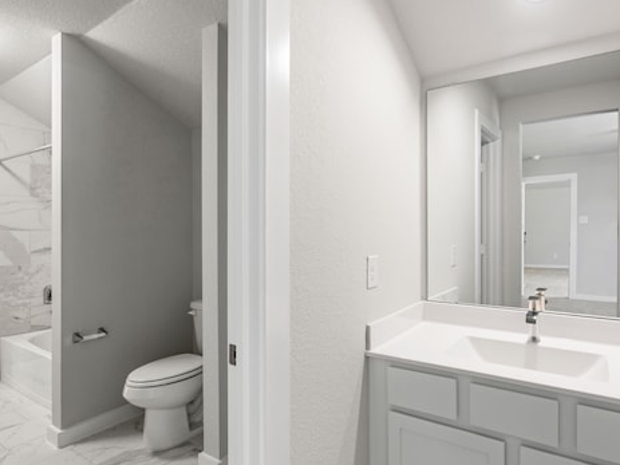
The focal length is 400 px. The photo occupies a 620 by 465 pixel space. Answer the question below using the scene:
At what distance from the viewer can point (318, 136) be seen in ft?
4.02

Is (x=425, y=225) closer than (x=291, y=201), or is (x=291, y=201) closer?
(x=291, y=201)

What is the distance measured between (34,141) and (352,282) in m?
3.49

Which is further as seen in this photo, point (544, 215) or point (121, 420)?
point (121, 420)

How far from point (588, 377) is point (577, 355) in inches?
3.0

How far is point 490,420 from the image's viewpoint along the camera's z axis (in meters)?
1.19

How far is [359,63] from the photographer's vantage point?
1.40 metres

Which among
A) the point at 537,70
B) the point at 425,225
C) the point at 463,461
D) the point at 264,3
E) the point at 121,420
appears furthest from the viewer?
the point at 121,420

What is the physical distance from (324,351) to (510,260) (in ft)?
3.21

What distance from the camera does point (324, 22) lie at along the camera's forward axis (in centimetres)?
125

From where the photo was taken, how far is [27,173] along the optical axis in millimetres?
3578

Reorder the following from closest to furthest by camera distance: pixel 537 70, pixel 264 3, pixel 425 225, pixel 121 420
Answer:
pixel 264 3 → pixel 537 70 → pixel 425 225 → pixel 121 420

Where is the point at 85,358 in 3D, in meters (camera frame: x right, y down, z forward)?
(-1.33, 0.75, 2.56)

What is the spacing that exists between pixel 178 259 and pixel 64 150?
1.11m

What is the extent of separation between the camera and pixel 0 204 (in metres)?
3.45

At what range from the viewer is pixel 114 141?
273 centimetres

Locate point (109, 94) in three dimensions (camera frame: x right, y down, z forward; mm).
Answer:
(-1262, -880, 2682)

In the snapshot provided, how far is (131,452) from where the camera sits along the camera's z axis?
2.35 meters

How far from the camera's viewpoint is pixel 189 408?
2.53 m

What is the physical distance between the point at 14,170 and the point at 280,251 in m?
3.40

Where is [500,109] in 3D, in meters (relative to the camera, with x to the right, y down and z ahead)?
(0.84, -0.55, 1.68)

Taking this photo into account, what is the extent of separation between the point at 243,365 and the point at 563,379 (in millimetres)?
929
